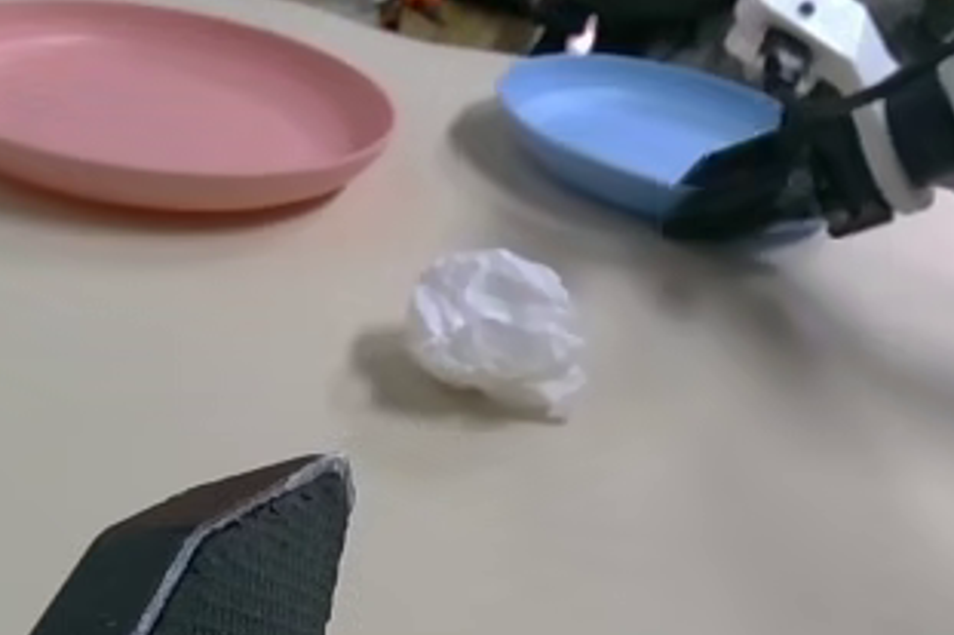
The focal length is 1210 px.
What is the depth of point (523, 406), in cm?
38.3
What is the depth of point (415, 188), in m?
0.517
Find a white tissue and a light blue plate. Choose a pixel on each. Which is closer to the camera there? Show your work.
White tissue: pixel (489, 326), depth ≈ 36.6 cm
Light blue plate: pixel (618, 127), depth ≈ 63.7 cm
Comparison: 36.6 < 63.7
Closer to the camera: white tissue
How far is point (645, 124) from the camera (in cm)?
65.4
